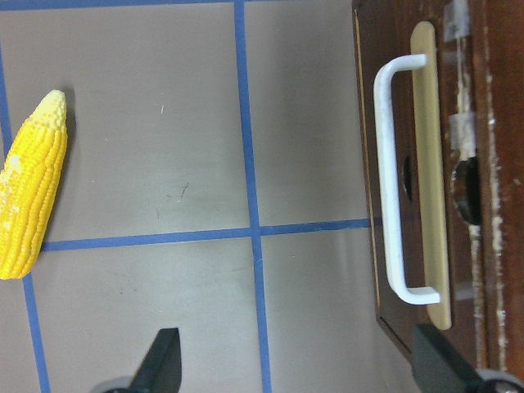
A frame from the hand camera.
Q: The corn at (29, 176) right of the gripper?
A: No
B: Yes
A: A
Q: Would the tool's pointing direction hit within 0.05 m of the pale metal handle at (424, 295)?
A: No
B: Yes
A: A
Q: What depth does the camera see the corn at (29, 176) at?
A: 0.345 m
B: 0.668 m
A: A
Q: Compute the depth of the pale metal handle at (424, 295) in camera coordinates.
A: 0.255 m
B: 0.532 m
C: 0.368 m
D: 0.767 m
A: A
Q: vertical gripper-frame offset to the corn at (29, 176)?
A: 0.056 m down
B: 0.056 m up
A: B
